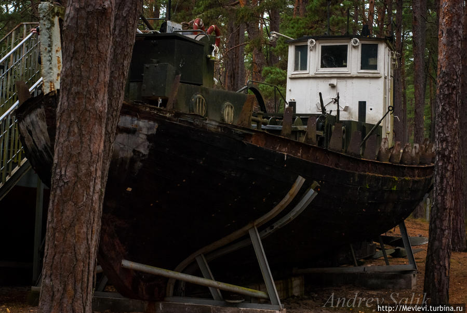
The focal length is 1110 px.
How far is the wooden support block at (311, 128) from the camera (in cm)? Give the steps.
Opposite edges: (311, 115), (311, 144)
Actual size: about 35.7 cm
Size in pixels = 144 - 115 = 29 px
Depth = focal length * actual size / size in pixels = 1110 * 35.7 / 29 = 1366.4 cm
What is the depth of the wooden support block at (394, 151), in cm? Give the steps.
Opposite edges: (398, 141), (393, 163)
Actual size: about 35.5 cm
Size in pixels = sqrt((398 - 393)^2 + (163 - 141)^2) = 23 px
Depth = focal length * actual size / size in pixels = 1110 * 35.5 / 23 = 1713.3 cm
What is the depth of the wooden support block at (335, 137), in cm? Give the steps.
Opposite edges: (340, 123), (334, 150)
Actual size: about 36.7 cm
Size in pixels = sqrt((340 - 334)^2 + (150 - 123)^2) = 28 px
Depth = focal length * actual size / size in pixels = 1110 * 36.7 / 28 = 1454.9 cm
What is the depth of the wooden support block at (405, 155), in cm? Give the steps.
Opposite edges: (407, 143), (406, 164)
Actual size: about 36.1 cm
Size in pixels = sqrt((407 - 406)^2 + (164 - 143)^2) = 21 px
Depth = focal length * actual size / size in pixels = 1110 * 36.1 / 21 = 1908.1 cm
